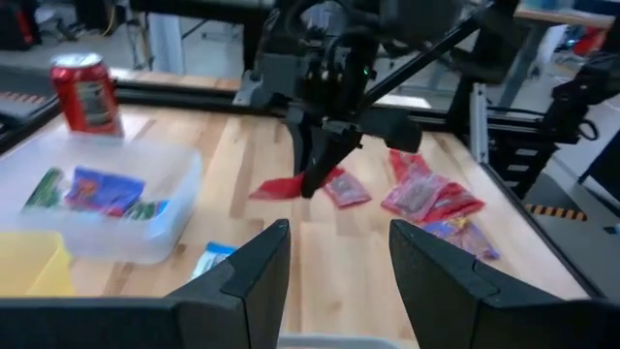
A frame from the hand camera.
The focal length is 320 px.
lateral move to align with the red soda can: 30 centimetres left.
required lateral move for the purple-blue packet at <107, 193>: Left.
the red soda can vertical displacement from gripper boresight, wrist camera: 4 centimetres up.
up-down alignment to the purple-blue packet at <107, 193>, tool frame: 8 centimetres down.
